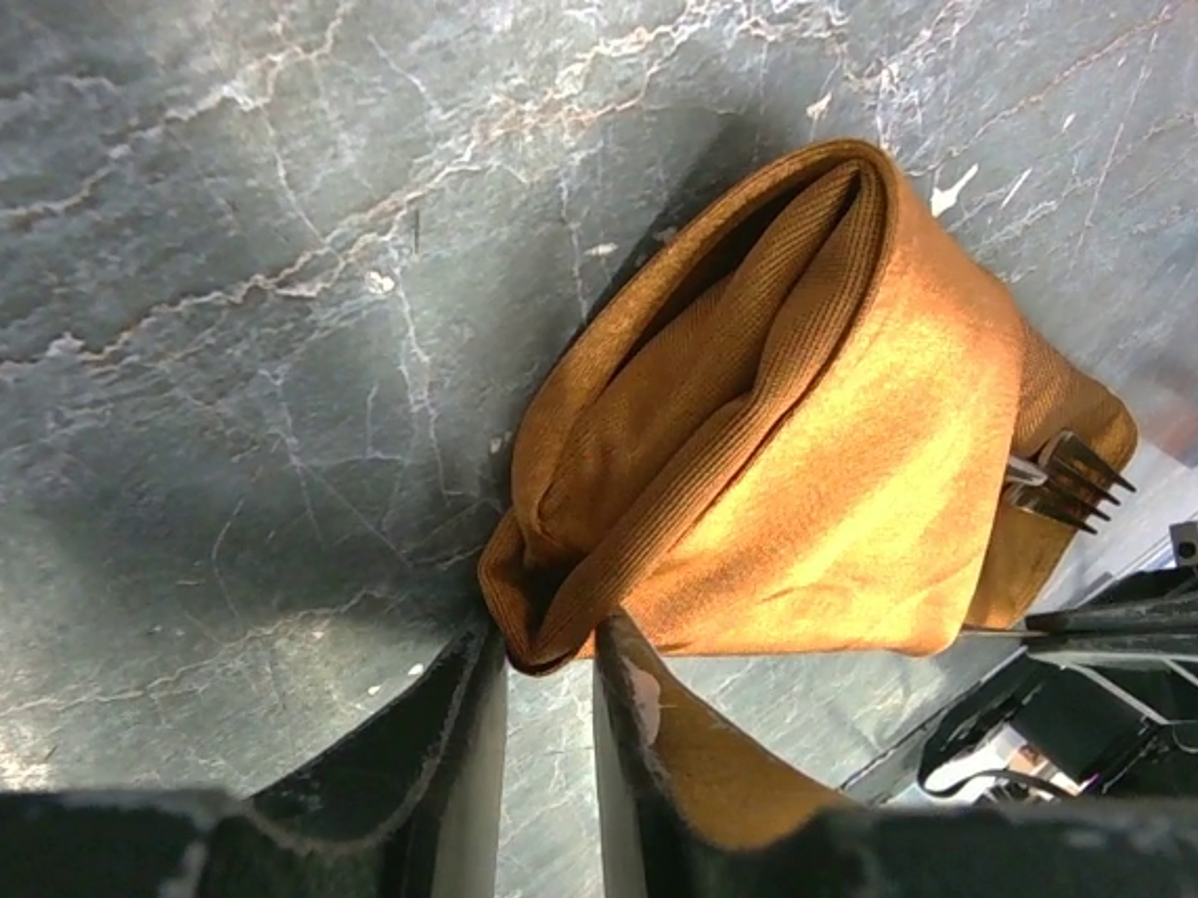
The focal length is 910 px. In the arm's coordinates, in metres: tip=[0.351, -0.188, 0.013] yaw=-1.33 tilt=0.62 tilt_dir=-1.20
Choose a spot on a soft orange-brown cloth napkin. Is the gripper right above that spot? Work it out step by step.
Soft orange-brown cloth napkin: at (786, 409)
Where the gripper would land: (525, 597)
Gap right in the picture ≈ 0.022 m
Gap up in the picture ≈ 0.048 m
Picture right, in the arm's axes = (cos(yaw), sin(yaw)) = (cos(-1.33), sin(-1.33)) = (0.238, -0.971)
Picture up, in the arm's axes = (-sin(yaw), cos(yaw)) = (0.971, 0.238)
Move = gap right × picture right + gap up × picture up = 0.022 × (0.238, -0.971) + 0.048 × (0.971, 0.238) = (0.052, -0.010) m
New position = tip + move = (0.351, -0.188) + (0.052, -0.010) = (0.403, -0.198) m
Length of the move = √(0.052² + (-0.010)²) = 0.053 m
Lined up (within 0.02 m)? 0.053 ≥ 0.02, so no
